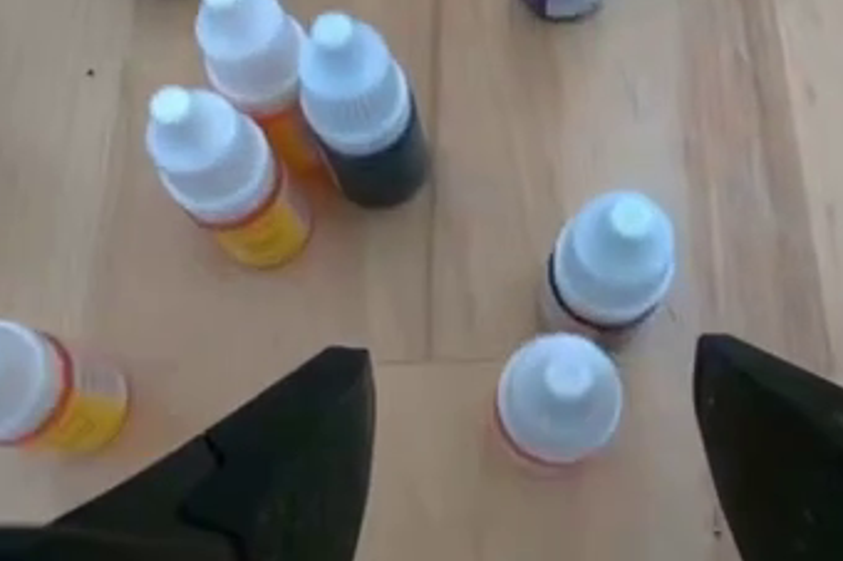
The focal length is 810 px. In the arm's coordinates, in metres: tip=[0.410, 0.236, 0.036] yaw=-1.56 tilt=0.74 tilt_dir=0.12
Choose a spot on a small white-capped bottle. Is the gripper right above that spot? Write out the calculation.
Small white-capped bottle: pixel (613, 259)
Where the gripper would land: (538, 365)
Offset right in the image ≈ 0.011 m
Offset up in the image ≈ 0.014 m
Image right, in the arm's axes = (cos(yaw), sin(yaw)) = (cos(-1.56), sin(-1.56)) = (0.011, -1.000)
Image up, in the arm's axes = (-sin(yaw), cos(yaw)) = (1.000, 0.011)
Move = offset right × image right + offset up × image up = 0.011 × (0.011, -1.000) + 0.014 × (1.000, 0.011) = (0.014, -0.011) m
New position = tip + move = (0.410, 0.236) + (0.014, -0.011) = (0.424, 0.225) m
Distance to move = √(0.014² + (-0.011)²) = 0.018 m
Lined up (within 0.02 m)? 0.018 < 0.02, so yes
